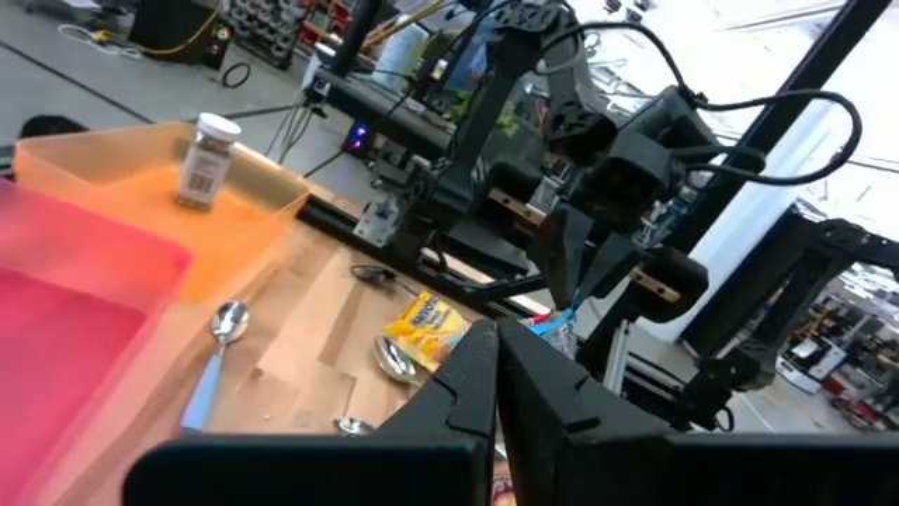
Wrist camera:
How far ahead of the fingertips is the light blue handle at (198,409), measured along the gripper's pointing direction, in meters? 0.161 m
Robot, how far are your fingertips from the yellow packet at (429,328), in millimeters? 431 mm
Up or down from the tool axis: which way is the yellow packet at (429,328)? down
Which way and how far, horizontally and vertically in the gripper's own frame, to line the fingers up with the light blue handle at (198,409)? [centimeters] 18.7 cm left and 15.1 cm down
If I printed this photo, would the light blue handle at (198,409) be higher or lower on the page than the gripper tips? lower
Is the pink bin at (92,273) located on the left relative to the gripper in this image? yes
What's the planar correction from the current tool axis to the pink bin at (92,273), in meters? 0.300 m left and 0.080 m down
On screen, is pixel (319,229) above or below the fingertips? above
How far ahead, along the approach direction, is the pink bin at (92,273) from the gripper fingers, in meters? 0.237 m
